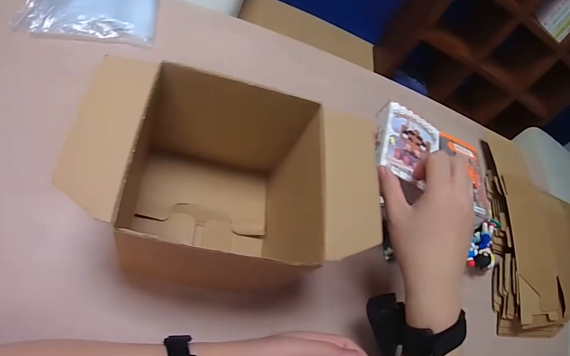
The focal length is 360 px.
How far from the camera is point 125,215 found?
32.8 cm

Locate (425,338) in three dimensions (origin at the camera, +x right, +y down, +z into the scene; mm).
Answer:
(130, 149, 285)

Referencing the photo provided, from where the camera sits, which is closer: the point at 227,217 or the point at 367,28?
the point at 227,217

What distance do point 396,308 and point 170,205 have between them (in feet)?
0.850

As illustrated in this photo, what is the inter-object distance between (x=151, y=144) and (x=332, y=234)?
0.743ft

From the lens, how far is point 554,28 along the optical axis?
52.72 inches

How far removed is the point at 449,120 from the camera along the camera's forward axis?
0.641 m

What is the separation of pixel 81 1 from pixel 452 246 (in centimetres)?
57.2

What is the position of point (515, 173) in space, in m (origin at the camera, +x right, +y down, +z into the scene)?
(0.463, 0.004, 0.605)

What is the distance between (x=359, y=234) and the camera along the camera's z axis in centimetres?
27.4

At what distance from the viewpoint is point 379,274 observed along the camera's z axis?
450mm

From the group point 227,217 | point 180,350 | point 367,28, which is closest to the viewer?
point 180,350

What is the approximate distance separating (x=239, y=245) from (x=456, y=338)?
0.822 ft

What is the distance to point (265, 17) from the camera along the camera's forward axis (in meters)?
1.713

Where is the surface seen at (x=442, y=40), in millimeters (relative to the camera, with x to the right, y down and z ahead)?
(801, -658, 1552)

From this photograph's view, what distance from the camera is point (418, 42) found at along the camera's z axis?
1621 millimetres

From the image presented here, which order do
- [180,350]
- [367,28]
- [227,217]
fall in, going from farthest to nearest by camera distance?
[367,28] > [227,217] > [180,350]

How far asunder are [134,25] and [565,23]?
1.998 meters

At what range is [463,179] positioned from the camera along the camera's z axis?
1.014 feet

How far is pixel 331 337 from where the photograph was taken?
328 mm

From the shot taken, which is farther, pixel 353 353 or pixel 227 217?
pixel 227 217

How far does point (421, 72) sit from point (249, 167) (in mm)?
1724
